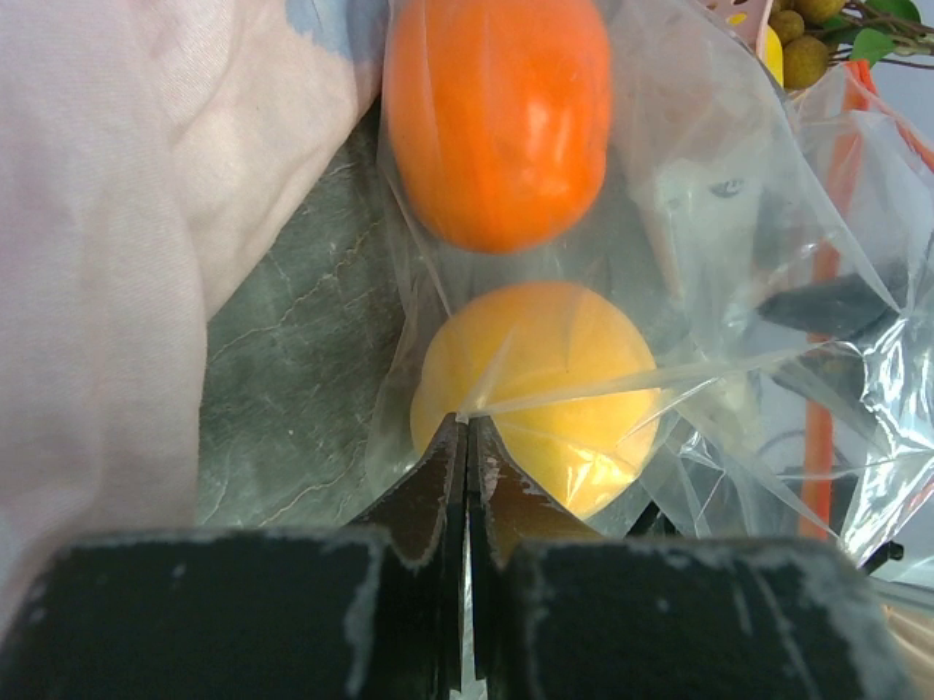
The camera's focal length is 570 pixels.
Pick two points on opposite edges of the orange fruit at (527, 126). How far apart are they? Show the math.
Actual size ≈ 6.4 cm
Edge pixels: (388, 126), (609, 126)
Size in the image = 609 − 388 = 221 px
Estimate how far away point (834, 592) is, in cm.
3.1
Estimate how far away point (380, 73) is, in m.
0.168
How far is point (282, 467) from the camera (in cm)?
16.0
